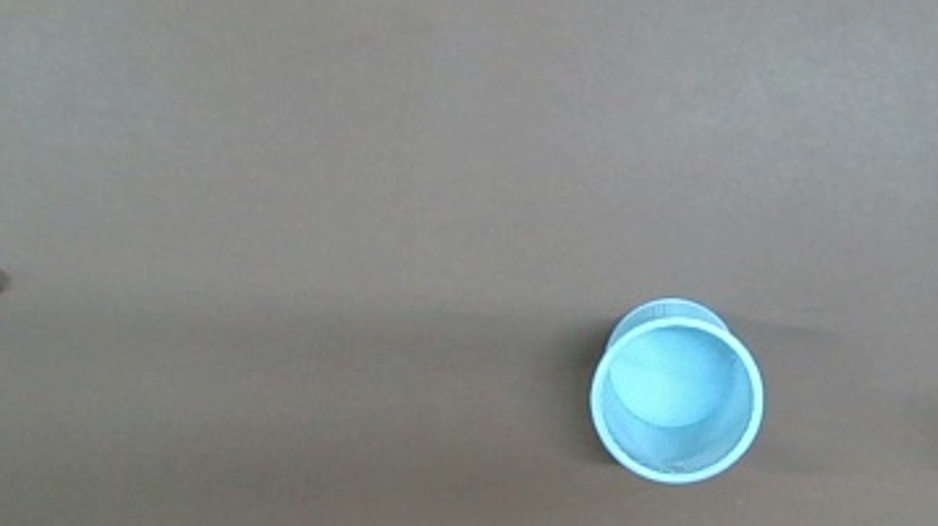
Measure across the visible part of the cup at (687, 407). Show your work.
Real span: about 9.5 cm
Endpoints: (612, 333), (737, 457)
Span in pixels = sqrt((737 - 612)^2 + (457 - 333)^2) = 176 px
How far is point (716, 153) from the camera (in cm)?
61.2
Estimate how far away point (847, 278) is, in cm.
61.9
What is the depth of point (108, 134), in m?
0.62
